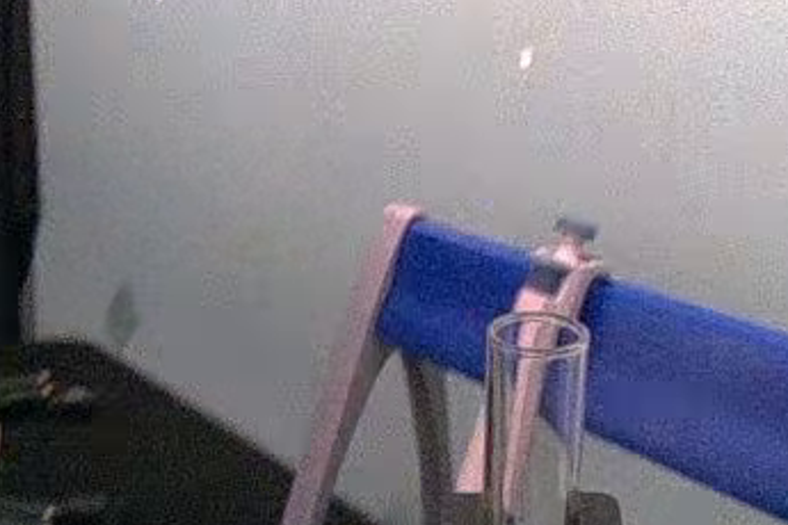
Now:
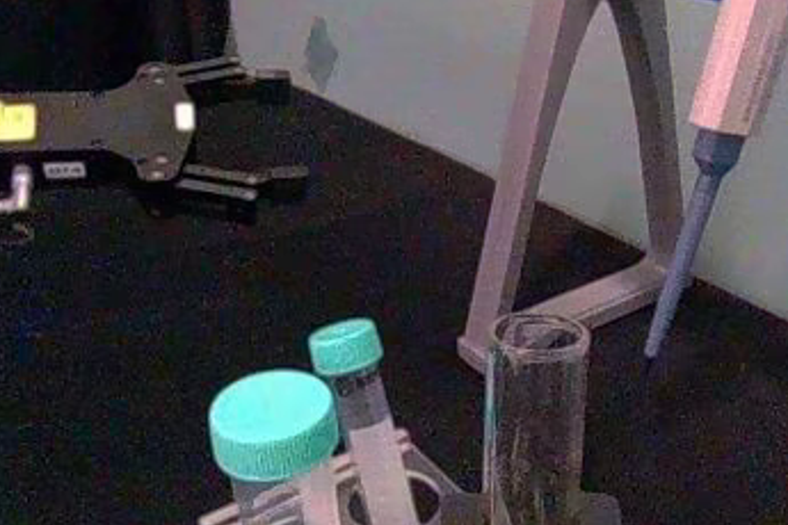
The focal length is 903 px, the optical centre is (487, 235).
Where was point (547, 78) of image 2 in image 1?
[338, 425]
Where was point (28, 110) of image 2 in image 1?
out of view
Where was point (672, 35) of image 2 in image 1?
hidden
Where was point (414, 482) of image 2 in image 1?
out of view
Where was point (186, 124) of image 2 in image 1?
out of view
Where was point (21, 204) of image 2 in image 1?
out of view
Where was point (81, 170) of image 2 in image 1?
out of view
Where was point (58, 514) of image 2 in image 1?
out of view
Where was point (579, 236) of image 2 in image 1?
out of view
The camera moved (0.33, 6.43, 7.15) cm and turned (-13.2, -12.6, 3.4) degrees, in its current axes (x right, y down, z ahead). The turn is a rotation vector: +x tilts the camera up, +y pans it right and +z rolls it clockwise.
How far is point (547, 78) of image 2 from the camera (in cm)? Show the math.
Match in image 1: (338, 425)
Lens distortion: small
Corrected for the turn = (338, 425) rotated by (13.2, 12.6, -3.4) degrees = (545, 215)
Disparity in y = 215 - 78 = 137 px
Pixels from centre = 215 - 235 = -20 px
Depth = (focal length × move down - pixels from centre × move ahead) / disparity = (903 × 6.43 - (-20) × 7.15) / 137 = (5806.29 - (-143)) / 137 = 5949.29 / 137 = 43.4 cm
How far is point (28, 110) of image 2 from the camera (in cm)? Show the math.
Match in image 1: out of view, so can't triangulate
Depth by eye ≈ 42.0 cm
